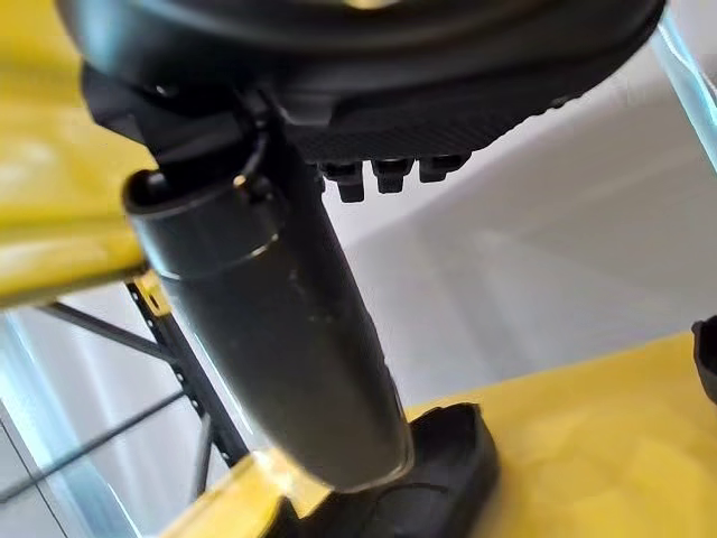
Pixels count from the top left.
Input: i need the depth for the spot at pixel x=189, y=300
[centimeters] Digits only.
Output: 7.1
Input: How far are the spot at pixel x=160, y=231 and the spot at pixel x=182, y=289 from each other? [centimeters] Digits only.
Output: 1.3
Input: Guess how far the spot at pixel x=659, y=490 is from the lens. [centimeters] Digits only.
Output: 17.5
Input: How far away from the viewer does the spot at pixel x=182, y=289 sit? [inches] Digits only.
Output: 2.8
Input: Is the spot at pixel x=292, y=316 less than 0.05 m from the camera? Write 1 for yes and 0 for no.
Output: 0
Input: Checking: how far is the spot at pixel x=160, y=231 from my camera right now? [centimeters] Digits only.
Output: 6.3
